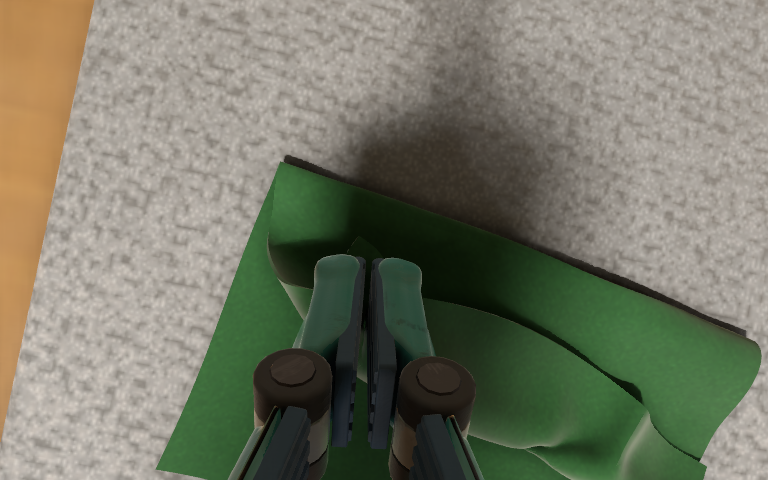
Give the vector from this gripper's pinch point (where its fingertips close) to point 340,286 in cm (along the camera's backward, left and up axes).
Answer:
(0.9, 0.6, 1.0)

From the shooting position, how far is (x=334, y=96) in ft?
0.68

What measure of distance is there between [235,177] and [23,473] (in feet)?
0.46

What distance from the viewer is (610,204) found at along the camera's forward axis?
0.699 feet

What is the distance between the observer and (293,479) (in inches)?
3.44

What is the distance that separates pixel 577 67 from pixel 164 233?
0.18 meters

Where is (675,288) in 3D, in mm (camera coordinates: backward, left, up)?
(-214, -120, -20)

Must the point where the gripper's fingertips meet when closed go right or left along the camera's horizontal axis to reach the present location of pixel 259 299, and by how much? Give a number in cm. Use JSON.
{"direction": "left", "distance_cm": 4.4}

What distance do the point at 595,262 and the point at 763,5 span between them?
0.13 meters

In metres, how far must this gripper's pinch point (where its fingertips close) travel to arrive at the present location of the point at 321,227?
0.07

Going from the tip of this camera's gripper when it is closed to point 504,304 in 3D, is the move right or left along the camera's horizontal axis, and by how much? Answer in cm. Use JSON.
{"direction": "right", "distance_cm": 5.2}

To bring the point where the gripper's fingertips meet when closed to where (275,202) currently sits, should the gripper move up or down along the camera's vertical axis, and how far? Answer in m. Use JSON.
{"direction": "up", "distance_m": 0.036}

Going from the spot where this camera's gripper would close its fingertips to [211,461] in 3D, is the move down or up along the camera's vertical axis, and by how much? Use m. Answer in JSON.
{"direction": "down", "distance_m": 0.065}

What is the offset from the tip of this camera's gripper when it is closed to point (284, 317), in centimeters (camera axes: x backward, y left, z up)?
(-7.0, 3.4, -0.9)

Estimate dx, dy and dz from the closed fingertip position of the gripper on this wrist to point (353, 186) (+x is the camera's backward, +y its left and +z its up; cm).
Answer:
(-6.7, 0.7, 4.2)

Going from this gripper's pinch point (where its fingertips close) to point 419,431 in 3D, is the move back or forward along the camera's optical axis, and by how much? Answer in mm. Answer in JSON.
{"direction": "back", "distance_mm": 43}

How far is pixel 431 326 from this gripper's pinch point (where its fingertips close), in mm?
46

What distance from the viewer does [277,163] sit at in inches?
8.11

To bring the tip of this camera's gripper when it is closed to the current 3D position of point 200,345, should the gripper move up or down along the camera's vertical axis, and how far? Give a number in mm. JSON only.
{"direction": "down", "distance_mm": 20}

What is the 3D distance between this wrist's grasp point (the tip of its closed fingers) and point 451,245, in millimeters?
78
